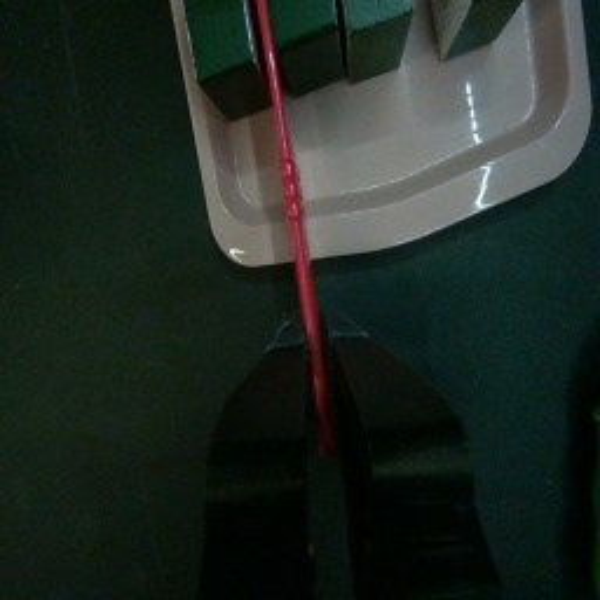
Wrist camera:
The point at (87, 106) appears at a camera distance of 14.2 cm.
Measured from the camera, the point at (134, 230) is 14.3 cm away.
From the viewpoint of this photo, the point at (249, 338) is 14.0 cm away.
The camera is separated from the point at (158, 315) by 14.3 cm.
